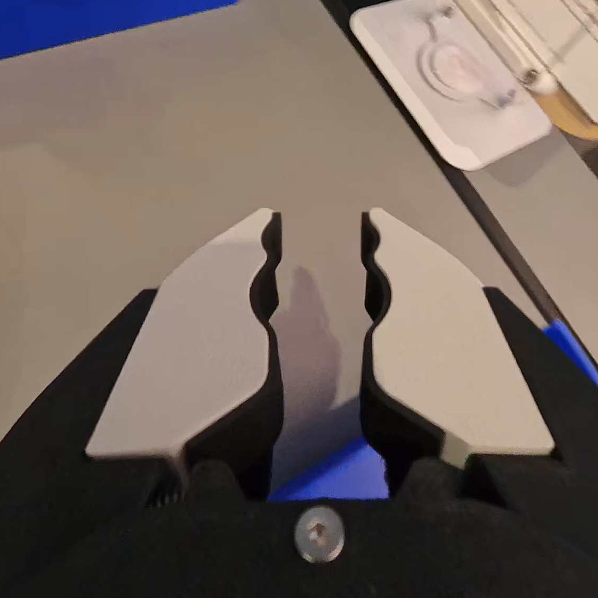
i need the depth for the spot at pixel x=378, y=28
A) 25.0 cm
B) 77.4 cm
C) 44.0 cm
C
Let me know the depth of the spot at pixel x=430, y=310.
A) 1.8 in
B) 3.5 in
B
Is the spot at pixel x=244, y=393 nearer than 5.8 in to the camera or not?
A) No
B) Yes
B
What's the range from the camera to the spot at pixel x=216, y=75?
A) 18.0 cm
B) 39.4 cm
B
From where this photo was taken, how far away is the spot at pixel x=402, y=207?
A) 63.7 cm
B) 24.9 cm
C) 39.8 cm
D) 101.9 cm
C
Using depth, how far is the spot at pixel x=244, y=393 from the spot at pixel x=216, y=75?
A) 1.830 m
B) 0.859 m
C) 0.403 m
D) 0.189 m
C
